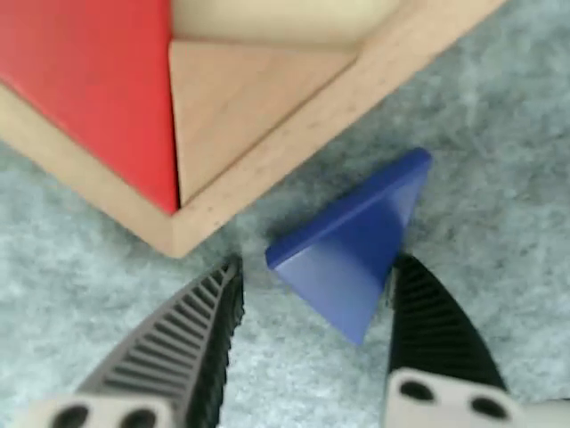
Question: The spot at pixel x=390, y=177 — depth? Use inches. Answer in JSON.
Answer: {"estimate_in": 4}

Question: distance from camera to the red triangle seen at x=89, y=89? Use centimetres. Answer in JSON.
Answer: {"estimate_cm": 7}

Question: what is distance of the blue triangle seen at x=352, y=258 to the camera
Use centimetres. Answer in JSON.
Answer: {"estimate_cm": 11}

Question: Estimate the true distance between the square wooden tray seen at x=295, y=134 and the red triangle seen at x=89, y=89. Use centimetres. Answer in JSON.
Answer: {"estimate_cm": 4}

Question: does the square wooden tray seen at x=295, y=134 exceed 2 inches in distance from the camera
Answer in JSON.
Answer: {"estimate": true}

